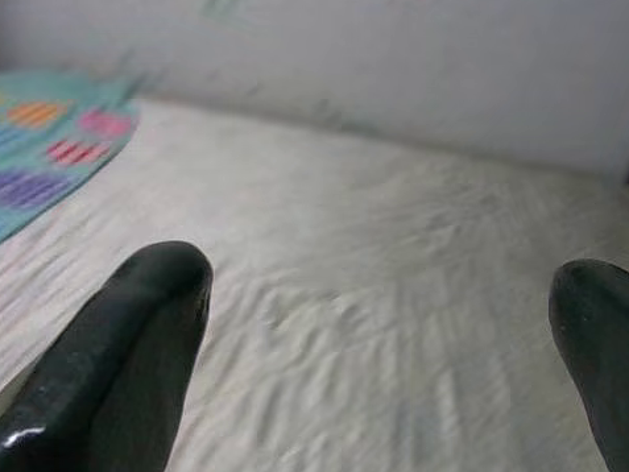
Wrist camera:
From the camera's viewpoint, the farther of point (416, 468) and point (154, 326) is point (416, 468).
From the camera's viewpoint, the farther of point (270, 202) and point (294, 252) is point (270, 202).
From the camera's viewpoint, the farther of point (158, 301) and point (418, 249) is point (418, 249).
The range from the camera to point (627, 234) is 1.056 m.
